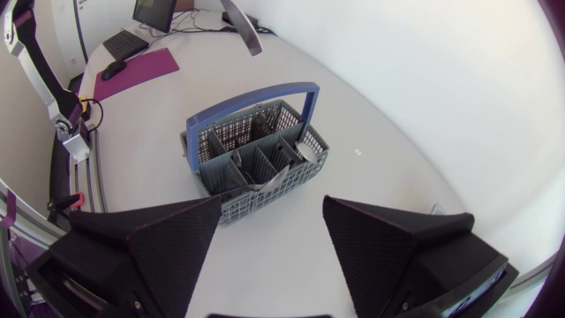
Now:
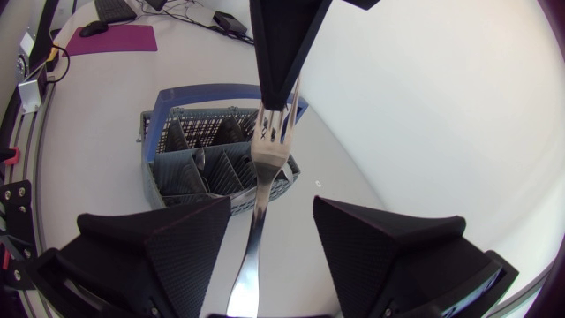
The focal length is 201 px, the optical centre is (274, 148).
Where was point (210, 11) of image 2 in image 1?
[217, 14]
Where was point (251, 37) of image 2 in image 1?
[264, 26]
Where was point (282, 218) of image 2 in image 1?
[326, 192]
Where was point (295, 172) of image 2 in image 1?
[325, 149]
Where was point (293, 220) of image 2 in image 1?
[337, 192]
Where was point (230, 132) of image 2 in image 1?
[261, 126]
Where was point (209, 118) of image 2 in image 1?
[240, 120]
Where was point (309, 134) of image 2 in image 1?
[342, 106]
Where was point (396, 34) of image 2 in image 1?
out of view
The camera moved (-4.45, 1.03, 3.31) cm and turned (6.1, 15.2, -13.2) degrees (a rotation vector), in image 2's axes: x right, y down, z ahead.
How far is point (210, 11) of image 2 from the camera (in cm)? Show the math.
Same point in image 1: (217, 14)
Lens distortion: too large to triangulate
Depth by eye: about 108.1 cm
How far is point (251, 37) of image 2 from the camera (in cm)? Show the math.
Same point in image 1: (264, 26)
Lens distortion: too large to triangulate
Depth by eye: about 99.1 cm
